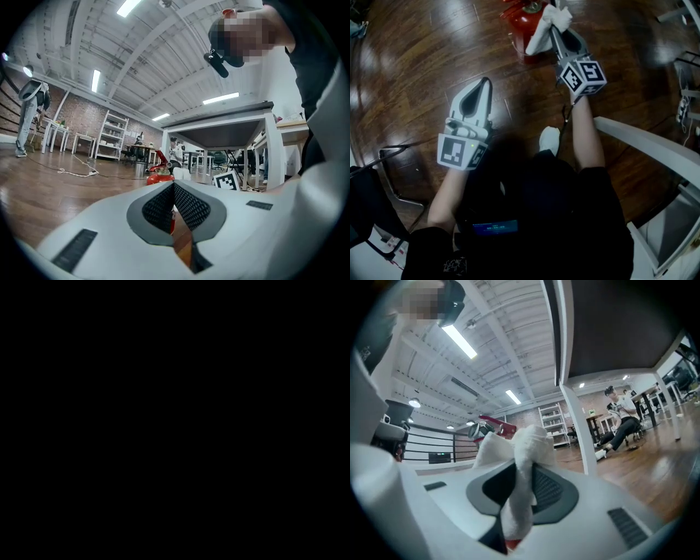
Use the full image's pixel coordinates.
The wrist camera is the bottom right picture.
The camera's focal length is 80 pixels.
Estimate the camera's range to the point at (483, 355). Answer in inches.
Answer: Roughly 76.2 inches.
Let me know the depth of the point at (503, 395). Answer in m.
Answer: Roughly 4.022 meters.
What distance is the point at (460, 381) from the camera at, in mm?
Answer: Roughly 2461 millimeters.
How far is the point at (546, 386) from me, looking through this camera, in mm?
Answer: Roughly 3860 millimeters.
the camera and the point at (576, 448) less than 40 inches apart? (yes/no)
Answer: No.
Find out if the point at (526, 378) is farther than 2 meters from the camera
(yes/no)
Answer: Yes.
